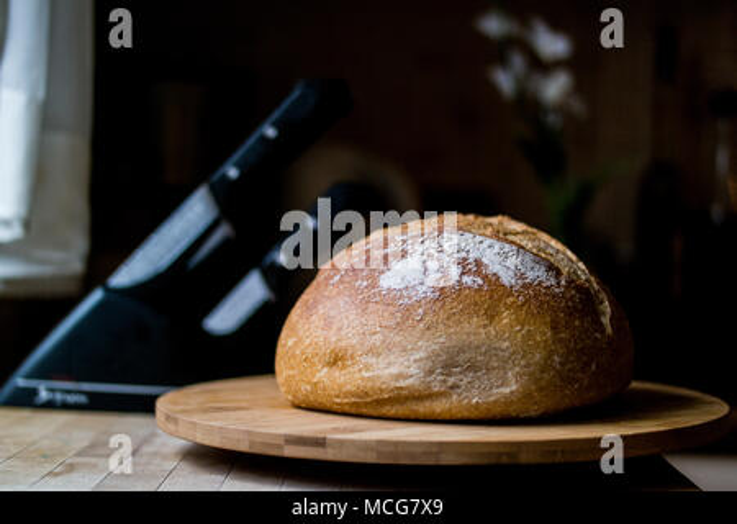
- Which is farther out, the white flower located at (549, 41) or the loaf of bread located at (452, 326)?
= white flower
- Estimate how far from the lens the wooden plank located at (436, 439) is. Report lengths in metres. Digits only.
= 0.752
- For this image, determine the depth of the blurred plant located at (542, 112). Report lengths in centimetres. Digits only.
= 165.1
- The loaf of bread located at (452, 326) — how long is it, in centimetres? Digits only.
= 21.4
